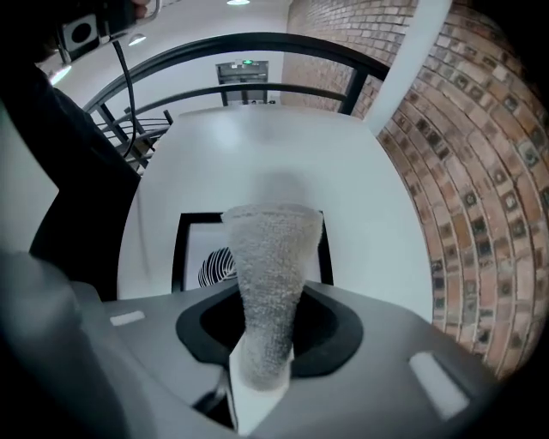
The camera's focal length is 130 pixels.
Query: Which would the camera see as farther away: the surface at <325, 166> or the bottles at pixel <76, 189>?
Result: Not in this picture.
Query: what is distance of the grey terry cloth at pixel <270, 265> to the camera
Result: Approx. 3.0 in.
